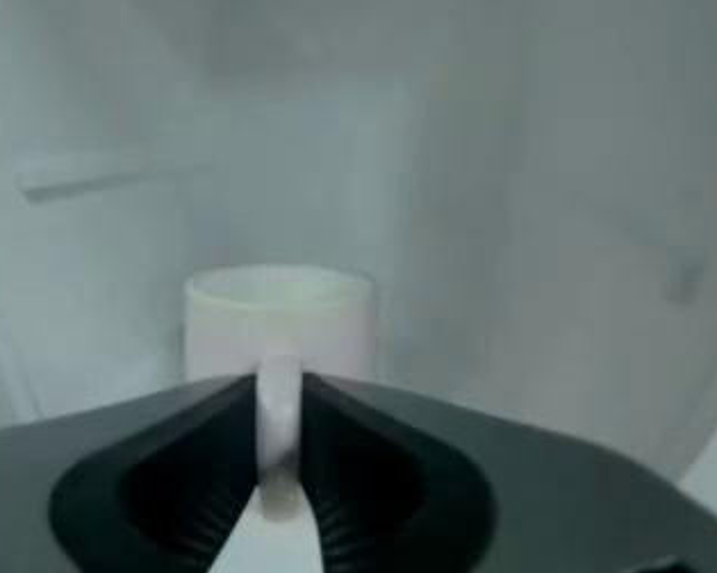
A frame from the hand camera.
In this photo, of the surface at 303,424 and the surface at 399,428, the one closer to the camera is the surface at 399,428.
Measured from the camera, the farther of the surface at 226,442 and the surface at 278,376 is the surface at 278,376.
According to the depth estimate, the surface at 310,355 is 12.5 centimeters from the camera.
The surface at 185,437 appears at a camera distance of 7.1 centimeters.
